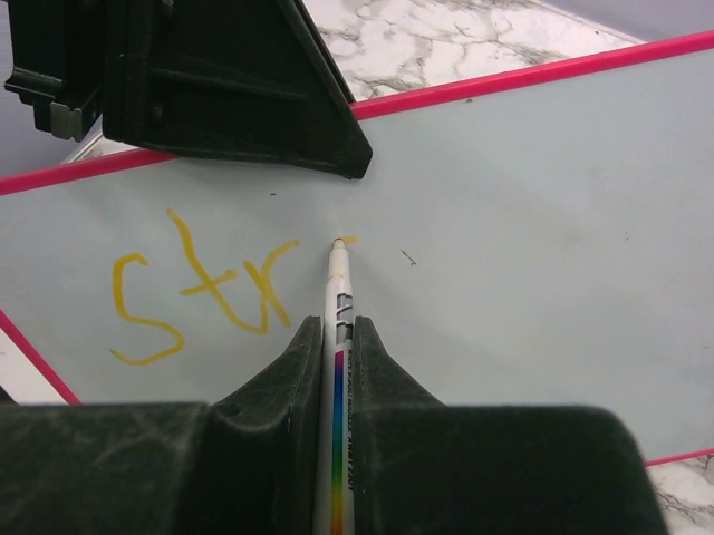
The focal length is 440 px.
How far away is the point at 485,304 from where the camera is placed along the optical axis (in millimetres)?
208

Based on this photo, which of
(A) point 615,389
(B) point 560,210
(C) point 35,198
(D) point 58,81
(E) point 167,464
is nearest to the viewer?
(E) point 167,464

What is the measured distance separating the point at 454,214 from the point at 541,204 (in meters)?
0.038

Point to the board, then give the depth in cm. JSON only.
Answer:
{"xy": [536, 223], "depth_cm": 18.7}

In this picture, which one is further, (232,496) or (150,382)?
(150,382)

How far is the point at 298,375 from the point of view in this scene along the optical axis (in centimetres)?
9.5

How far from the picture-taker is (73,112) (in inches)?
4.17

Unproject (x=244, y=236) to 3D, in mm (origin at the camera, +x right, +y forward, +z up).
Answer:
(-45, 170, 13)

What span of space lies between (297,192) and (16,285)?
114mm

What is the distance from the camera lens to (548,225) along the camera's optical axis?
18.9 cm

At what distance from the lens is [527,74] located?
0.152 metres

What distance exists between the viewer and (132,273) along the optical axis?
0.558ft

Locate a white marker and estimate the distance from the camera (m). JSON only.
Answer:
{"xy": [337, 292], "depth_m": 0.153}

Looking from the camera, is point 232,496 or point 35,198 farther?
point 35,198

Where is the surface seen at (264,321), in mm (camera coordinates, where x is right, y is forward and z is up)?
(-42, 195, -23)

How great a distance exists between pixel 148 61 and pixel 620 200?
18.4 centimetres

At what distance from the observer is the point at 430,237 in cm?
18.3

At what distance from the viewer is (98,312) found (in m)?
0.178

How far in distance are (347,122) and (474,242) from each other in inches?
3.09
